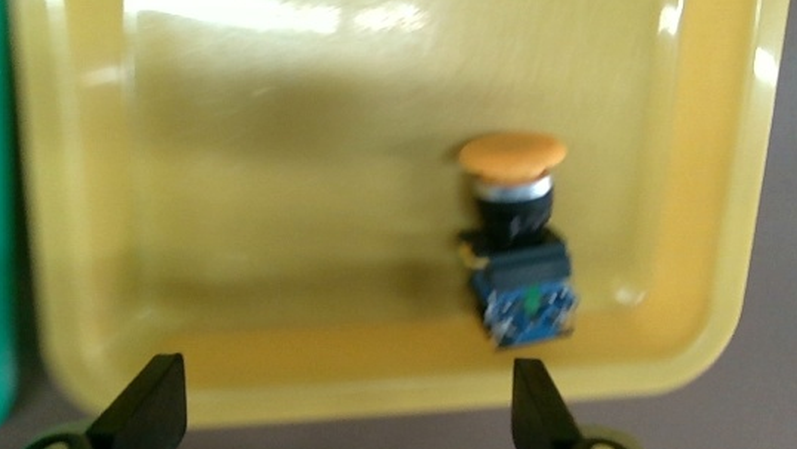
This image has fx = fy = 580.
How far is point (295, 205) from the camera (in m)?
0.23
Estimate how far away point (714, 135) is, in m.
0.23
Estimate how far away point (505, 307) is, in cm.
22.0
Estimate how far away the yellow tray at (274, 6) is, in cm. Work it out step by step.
Actual size ≈ 26.5 cm
Edges: (22, 116), (769, 116)
Size in pixels = 769 - 22 = 747 px
Depth = focal length · actual size / size in pixels = 580 · 26.5 / 747 = 20.6 cm
